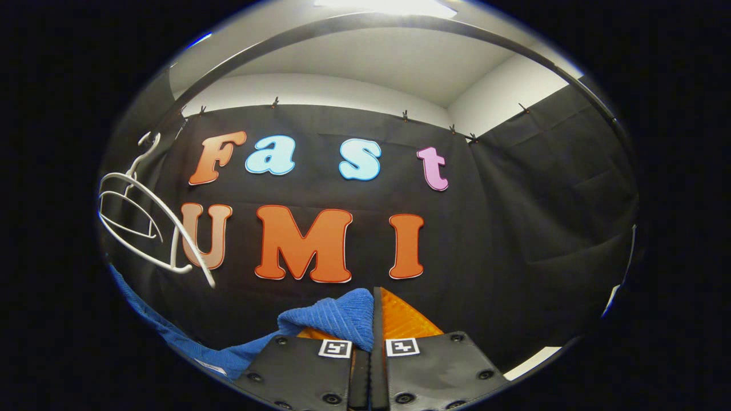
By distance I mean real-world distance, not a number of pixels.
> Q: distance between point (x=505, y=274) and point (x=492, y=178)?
27.4in.
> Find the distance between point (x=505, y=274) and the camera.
30.7in.
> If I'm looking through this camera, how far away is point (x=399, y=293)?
26.6in.
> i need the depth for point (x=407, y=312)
3.9in.
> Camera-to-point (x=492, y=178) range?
39.4in.
